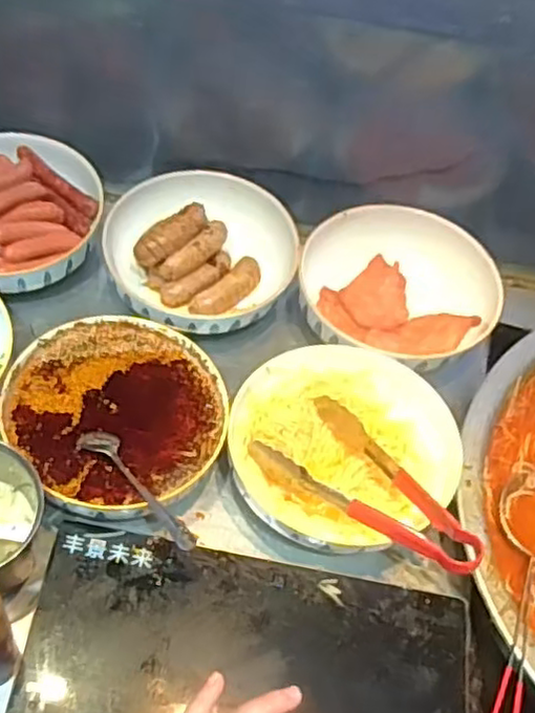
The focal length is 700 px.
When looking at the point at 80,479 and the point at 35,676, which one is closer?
the point at 35,676

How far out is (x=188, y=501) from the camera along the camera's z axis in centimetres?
71.4

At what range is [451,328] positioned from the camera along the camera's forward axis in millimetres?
872

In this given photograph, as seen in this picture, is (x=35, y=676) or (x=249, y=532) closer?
(x=35, y=676)

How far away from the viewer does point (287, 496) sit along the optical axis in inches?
27.97

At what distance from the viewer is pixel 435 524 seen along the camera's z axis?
66.6 cm

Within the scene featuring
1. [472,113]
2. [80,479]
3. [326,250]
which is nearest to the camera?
[80,479]

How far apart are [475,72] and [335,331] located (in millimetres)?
538

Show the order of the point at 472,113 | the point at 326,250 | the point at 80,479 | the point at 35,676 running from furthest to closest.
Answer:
the point at 472,113 > the point at 326,250 > the point at 80,479 > the point at 35,676

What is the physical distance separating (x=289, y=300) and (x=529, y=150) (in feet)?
1.633

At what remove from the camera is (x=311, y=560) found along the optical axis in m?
0.704

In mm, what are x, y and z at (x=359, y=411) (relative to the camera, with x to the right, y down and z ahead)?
(93, 65, 790)

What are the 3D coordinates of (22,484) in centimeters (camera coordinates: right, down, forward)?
(-24.2, 12.4, 65.2)

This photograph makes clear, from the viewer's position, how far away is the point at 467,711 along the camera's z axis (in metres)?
0.612

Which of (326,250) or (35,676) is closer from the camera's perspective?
(35,676)

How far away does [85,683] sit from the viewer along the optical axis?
0.549m

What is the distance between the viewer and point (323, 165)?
1019 millimetres

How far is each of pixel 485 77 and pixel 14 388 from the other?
822mm

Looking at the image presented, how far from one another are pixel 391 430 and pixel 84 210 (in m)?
0.446

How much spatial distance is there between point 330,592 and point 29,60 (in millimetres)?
1684

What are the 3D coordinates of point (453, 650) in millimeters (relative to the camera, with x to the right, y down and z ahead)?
(171, 274, 643)

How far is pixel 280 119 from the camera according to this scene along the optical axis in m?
0.986

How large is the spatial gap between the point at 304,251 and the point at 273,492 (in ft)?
0.988
